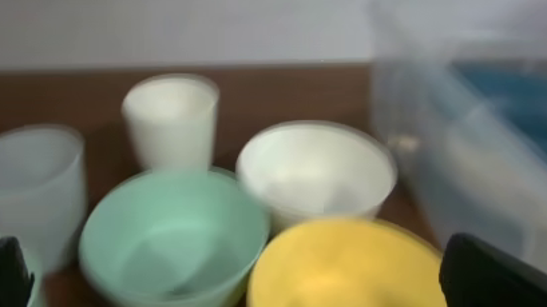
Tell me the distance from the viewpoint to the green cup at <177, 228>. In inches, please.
13.3 in
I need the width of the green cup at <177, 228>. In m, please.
0.114 m
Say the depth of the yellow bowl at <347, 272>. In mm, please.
293 mm
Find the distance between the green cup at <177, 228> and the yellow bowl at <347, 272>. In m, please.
0.130 m
